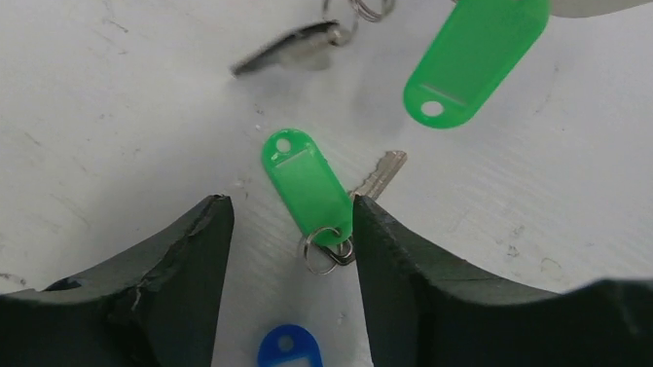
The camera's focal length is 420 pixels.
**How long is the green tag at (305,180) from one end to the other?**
approximately 46 mm

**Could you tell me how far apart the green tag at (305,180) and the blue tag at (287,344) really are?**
approximately 56 mm

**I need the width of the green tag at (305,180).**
approximately 21 mm

